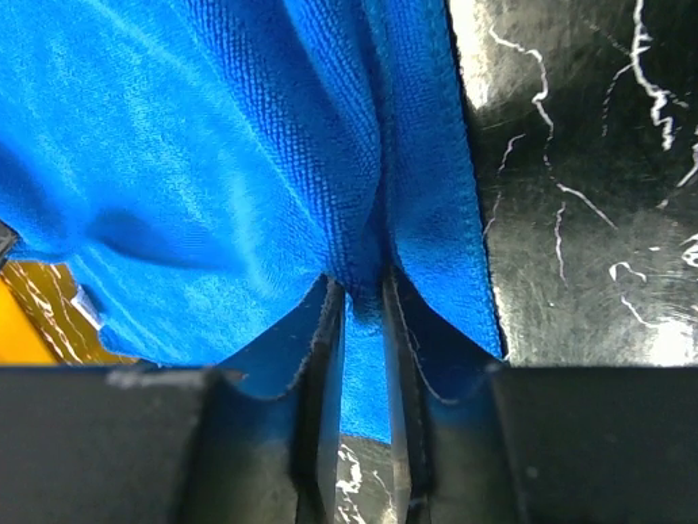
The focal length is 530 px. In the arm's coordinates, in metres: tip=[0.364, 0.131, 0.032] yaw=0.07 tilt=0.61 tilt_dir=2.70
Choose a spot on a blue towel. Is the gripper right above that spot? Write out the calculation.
Blue towel: pixel (194, 71)
Where the gripper would land: (362, 275)
Offset right in the image: about -0.073 m
Offset up in the image: about 0.041 m
Image right, in the arm's axes = (cos(yaw), sin(yaw)) = (cos(0.07), sin(0.07)) = (0.998, 0.070)
Image up, in the arm's axes = (-sin(yaw), cos(yaw)) = (-0.070, 0.998)
Move = offset right * image right + offset up * image up = -0.073 * (0.998, 0.070) + 0.041 * (-0.070, 0.998) = (-0.076, 0.036) m
New position = tip + move = (0.364, 0.131) + (-0.076, 0.036) = (0.288, 0.167) m
Length of the move = sqrt((-0.076)^2 + 0.036^2) = 0.084 m
Lined up (within 0.02 m)? 0.084 >= 0.02, so no
